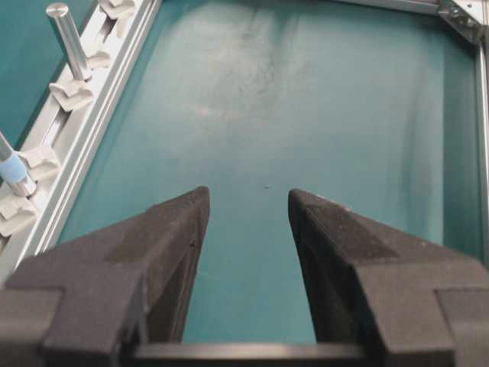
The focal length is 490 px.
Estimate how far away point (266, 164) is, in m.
0.304
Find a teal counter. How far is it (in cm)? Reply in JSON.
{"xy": [306, 100], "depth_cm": 32.9}
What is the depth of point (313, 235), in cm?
11.1
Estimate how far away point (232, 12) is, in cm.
37.1
